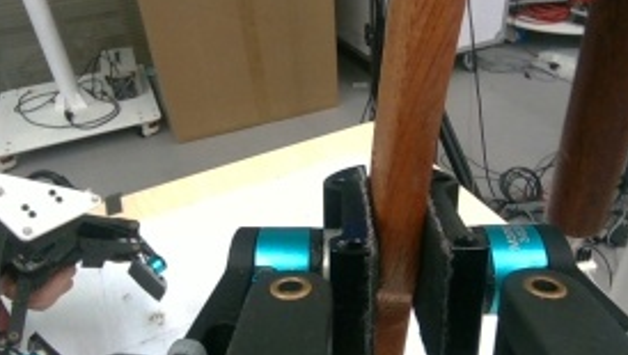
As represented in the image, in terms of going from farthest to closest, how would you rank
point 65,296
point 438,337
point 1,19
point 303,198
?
point 1,19 → point 303,198 → point 65,296 → point 438,337

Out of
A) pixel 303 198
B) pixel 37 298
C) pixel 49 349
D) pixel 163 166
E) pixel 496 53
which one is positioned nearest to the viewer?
pixel 49 349

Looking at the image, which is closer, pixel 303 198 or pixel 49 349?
pixel 49 349

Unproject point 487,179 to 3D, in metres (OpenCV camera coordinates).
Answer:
(0.636, 0.009, 1.803)

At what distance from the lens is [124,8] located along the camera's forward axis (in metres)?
2.543

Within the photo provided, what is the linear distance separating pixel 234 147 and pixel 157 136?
15.04 inches

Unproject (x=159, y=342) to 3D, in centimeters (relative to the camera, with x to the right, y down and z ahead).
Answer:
(-15.3, 16.4, 49.6)

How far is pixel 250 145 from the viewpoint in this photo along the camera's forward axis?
2.070 m

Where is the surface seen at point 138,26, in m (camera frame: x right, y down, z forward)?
(-0.898, -0.777, 2.613)

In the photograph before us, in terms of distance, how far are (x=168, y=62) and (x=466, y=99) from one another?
1.341 meters

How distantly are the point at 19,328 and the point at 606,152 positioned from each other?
38.9 cm

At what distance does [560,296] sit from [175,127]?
212.8 centimetres

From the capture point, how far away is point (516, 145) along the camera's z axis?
199.2 cm

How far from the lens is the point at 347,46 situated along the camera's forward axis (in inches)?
103.09

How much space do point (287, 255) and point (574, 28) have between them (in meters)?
2.981

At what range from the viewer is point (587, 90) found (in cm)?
12.2

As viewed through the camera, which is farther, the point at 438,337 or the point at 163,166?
the point at 163,166

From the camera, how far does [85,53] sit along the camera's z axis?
101.27 inches

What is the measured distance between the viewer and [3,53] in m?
2.460

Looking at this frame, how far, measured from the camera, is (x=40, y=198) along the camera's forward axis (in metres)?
0.367

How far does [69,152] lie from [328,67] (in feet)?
3.811

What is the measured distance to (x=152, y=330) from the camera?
510 mm

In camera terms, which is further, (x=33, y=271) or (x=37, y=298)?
(x=37, y=298)
